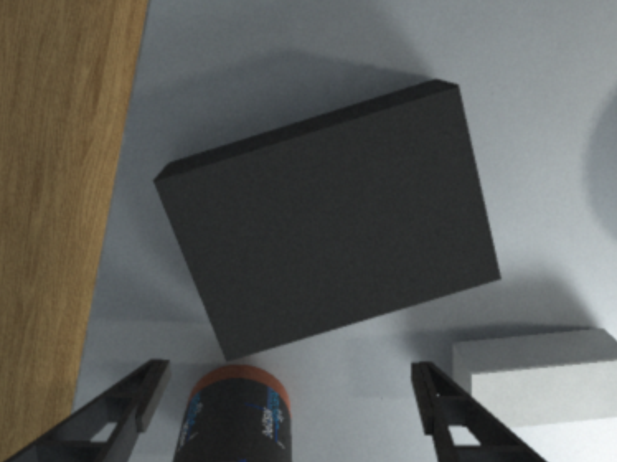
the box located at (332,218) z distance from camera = 0.287 metres.
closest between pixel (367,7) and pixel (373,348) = Pixel (367,7).
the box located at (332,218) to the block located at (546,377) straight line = 0.161 metres.
